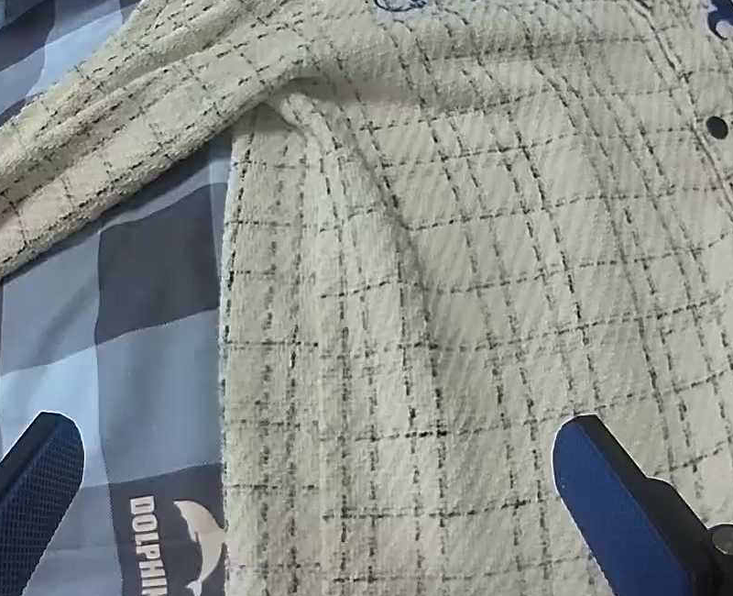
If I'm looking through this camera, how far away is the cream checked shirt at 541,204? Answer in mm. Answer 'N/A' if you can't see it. Roughly 271mm from the viewpoint.
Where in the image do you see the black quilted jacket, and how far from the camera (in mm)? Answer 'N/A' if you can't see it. N/A
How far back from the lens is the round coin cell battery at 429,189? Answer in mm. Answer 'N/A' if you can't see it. N/A
